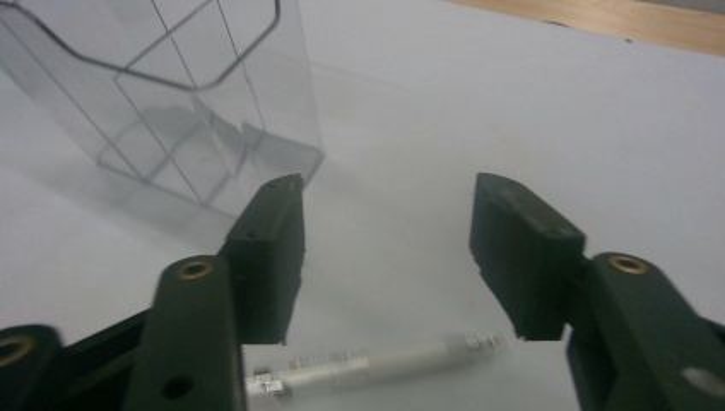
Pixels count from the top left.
[INFO] the thin silver pen at x=377, y=365 observed depth: 0.148m
[INFO] range delta the surface at x=377, y=228 minus the surface at x=541, y=321: 0.105m
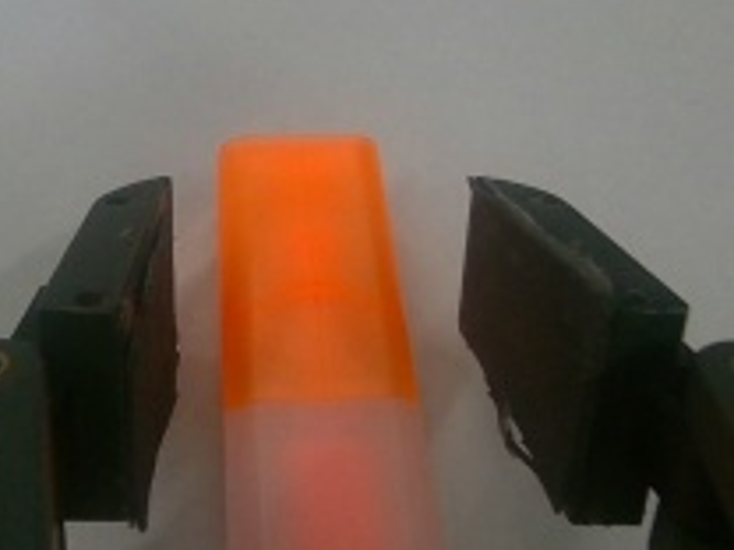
[INFO] the orange highlighter at x=315, y=336 observed depth: 0.097m
[INFO] range delta the surface at x=259, y=156 minus the surface at x=644, y=287: 0.035m
